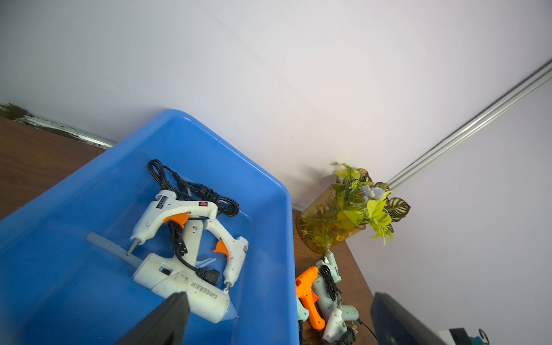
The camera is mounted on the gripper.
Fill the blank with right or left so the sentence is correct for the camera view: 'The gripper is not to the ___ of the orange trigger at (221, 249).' left
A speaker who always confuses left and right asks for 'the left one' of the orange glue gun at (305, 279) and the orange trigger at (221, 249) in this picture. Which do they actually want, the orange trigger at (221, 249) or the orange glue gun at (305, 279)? the orange glue gun
